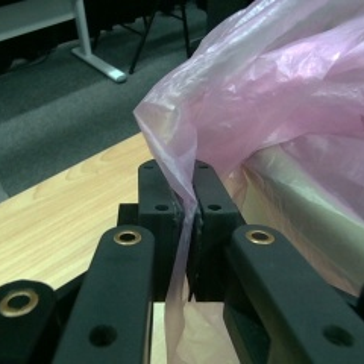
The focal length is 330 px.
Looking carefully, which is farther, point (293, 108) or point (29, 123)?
point (29, 123)

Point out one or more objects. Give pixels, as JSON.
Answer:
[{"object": "film", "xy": [182, 188]}]

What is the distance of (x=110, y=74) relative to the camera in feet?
5.913

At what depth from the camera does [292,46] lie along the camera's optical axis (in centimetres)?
12.7

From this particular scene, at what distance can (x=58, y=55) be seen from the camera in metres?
2.014

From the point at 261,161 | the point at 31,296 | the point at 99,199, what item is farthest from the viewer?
the point at 99,199

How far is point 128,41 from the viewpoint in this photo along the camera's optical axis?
215.7 centimetres

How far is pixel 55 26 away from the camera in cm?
193.9

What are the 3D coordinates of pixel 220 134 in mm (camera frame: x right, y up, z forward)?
(14, 18, 127)

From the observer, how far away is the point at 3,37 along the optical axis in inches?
62.34

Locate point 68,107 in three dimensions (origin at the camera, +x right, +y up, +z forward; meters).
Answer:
(-0.577, 0.383, 1.625)

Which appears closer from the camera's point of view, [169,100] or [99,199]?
[169,100]

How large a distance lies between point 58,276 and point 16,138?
1.357 metres

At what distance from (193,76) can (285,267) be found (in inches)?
2.91

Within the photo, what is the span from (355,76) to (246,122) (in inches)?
1.81

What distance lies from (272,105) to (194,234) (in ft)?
0.223

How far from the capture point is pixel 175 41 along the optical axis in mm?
2178

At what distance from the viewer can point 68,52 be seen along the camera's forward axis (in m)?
2.049
